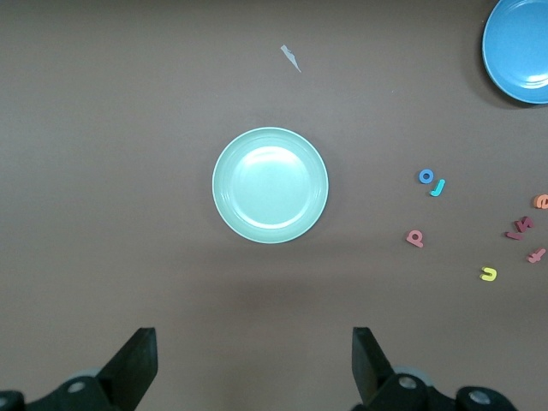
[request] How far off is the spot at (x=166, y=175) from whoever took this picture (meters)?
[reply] Approximately 0.590 meters.
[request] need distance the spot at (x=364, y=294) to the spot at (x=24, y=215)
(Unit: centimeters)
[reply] I'd say 64.0 centimeters.
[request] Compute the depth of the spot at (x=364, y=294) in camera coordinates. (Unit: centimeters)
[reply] Approximately 60.6 centimeters.
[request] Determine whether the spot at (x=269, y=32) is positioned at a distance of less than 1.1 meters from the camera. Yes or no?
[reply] Yes.
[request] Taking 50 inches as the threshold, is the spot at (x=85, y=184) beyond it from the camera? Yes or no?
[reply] No.
